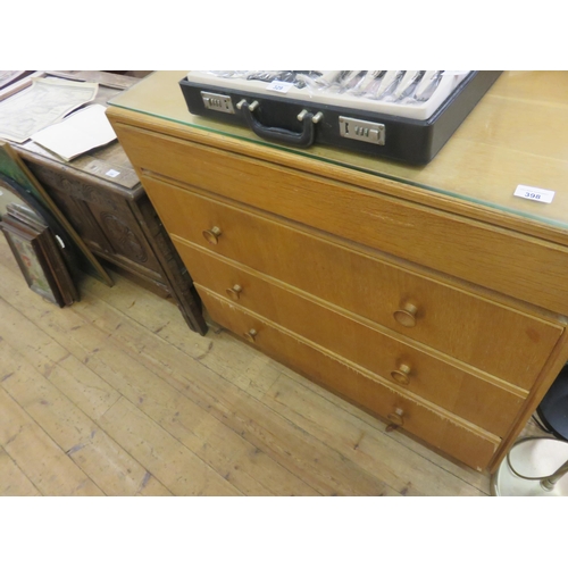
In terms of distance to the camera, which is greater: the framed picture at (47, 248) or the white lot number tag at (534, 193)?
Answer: It's the framed picture.
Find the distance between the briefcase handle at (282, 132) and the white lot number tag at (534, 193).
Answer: Looks like 379 millimetres.
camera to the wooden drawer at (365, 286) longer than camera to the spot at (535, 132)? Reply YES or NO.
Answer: YES
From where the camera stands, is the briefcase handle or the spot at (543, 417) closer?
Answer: The briefcase handle.
